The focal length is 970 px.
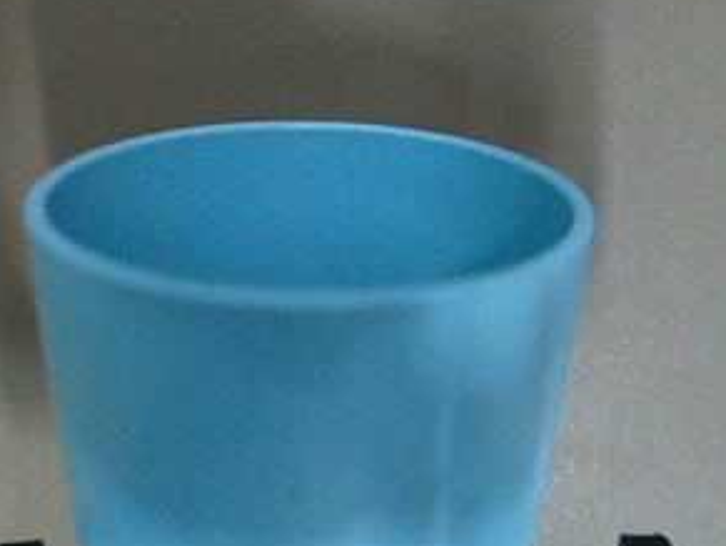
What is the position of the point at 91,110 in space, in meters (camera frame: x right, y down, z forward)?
(-0.047, -0.028, 0.168)

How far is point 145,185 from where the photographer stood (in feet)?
0.52

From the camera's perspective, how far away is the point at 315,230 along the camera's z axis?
0.549ft

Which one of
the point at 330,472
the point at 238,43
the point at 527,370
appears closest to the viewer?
the point at 330,472

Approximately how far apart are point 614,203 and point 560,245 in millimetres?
30

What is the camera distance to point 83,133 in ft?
0.55

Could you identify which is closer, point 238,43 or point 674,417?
point 238,43

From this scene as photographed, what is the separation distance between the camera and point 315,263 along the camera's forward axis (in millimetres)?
169

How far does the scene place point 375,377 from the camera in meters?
0.11

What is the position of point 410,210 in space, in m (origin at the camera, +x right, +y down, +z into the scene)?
(0.008, -0.011, 0.168)

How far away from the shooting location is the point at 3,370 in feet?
0.60

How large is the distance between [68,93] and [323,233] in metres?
0.05

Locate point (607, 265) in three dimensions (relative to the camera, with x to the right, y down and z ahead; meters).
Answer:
(0.046, -0.002, 0.180)

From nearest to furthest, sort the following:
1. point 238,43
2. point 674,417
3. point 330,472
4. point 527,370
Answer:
point 330,472
point 527,370
point 238,43
point 674,417

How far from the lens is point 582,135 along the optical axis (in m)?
0.17

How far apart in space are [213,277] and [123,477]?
0.05 metres

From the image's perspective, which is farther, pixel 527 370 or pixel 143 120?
pixel 143 120

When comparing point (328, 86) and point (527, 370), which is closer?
point (527, 370)

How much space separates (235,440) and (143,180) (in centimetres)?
6.1

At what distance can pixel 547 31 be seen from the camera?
0.17 meters

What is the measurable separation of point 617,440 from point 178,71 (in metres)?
0.11

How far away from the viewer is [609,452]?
19.3 cm

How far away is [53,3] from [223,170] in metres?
0.04
